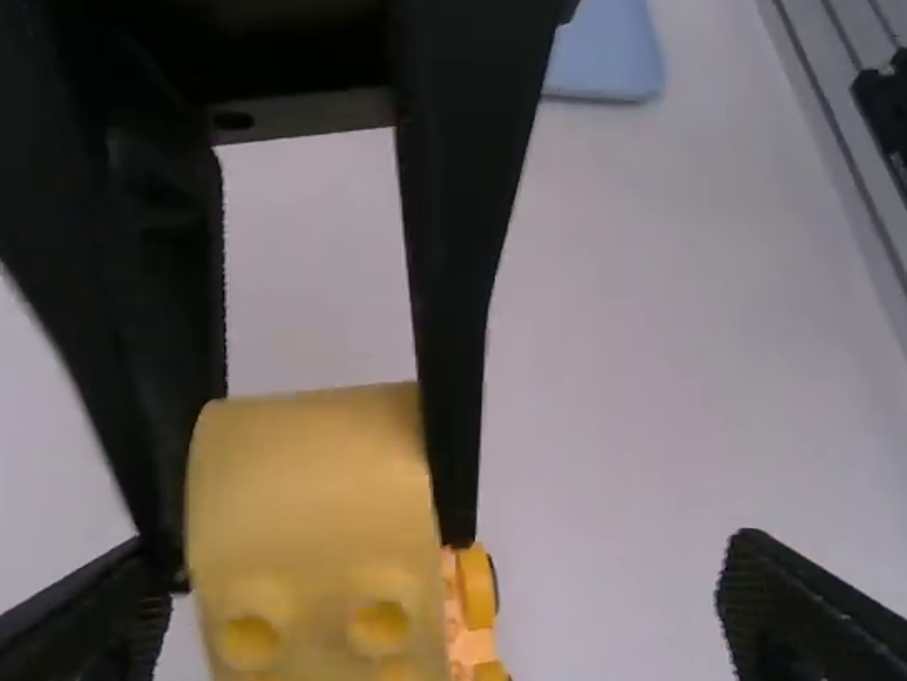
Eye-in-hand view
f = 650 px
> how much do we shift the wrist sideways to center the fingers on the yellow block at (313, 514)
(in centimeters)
For the yellow block at (313, 514): 1.7 cm to the left.
